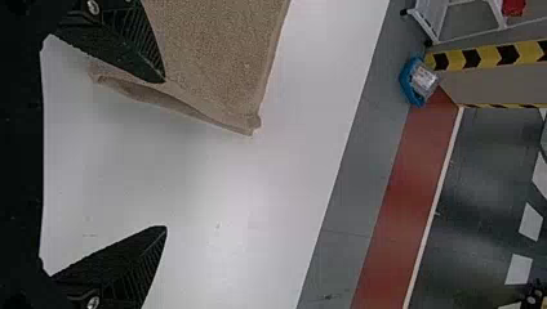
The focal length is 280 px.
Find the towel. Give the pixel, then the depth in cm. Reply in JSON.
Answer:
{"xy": [213, 58], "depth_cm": 25.8}

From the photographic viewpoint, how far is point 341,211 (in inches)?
68.67

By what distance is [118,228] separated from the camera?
23.4 centimetres

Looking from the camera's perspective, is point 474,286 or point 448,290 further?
point 474,286

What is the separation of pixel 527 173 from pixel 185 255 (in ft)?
20.22

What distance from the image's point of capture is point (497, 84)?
198.2cm

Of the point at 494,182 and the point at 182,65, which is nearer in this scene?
the point at 182,65

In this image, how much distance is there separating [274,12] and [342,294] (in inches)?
78.33

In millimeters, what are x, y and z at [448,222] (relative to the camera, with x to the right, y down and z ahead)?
(1747, 707, 2848)

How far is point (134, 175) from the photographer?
0.24m

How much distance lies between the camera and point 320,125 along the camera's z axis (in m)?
0.36

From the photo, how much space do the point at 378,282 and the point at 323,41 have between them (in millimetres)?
2262

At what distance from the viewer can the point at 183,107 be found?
0.784 ft

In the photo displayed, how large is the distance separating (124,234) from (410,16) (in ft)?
7.22

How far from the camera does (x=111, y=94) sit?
0.708 feet

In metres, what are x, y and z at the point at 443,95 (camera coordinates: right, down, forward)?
(1.417, -0.493, 2.383)

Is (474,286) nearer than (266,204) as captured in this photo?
No

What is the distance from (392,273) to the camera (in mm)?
2281
